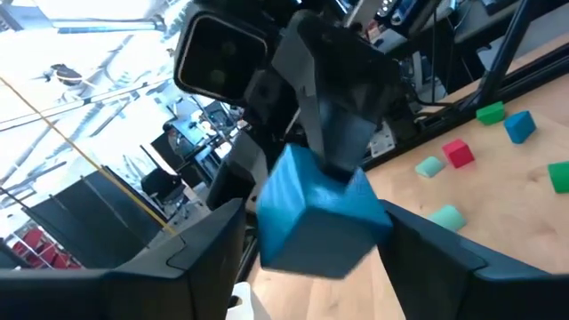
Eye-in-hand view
Looking at this photo, what's the depth of the red cube? Use a full sentence.
Answer: The range from the camera to the red cube is 42.2 centimeters.
Which way must you shift to be aligned with the red cube: left or right? Use a full sentence.
Answer: To center on the red cube, the arm must translate right.
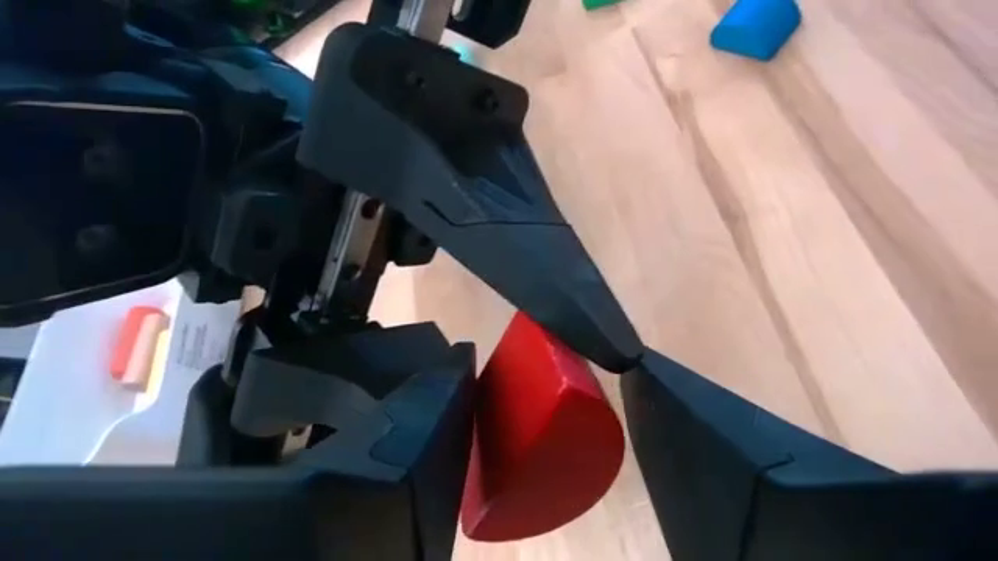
Looking at this photo, what's the depth of the pale blue block @ (757, 25)? Use a full sentence.
Answer: The range from the camera to the pale blue block @ (757, 25) is 26.7 centimeters.
Which way must you shift to be aligned with the pale blue block @ (757, 25): left or right? Use a full sentence.
Answer: To center on the pale blue block @ (757, 25), the arm must translate right.
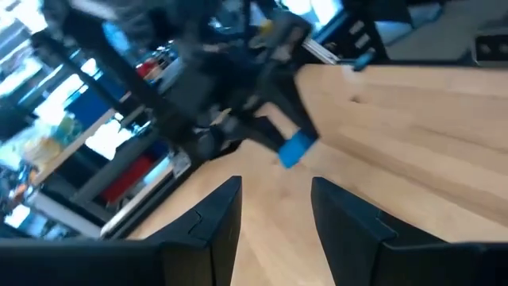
Looking at this photo, what's the depth of the blue block? Use a full sentence.
Answer: The range from the camera to the blue block is 25.2 centimeters.
Which way must you shift to be aligned with the blue block: left or right? Use a full sentence.
Answer: To center on the blue block, the arm must translate right.
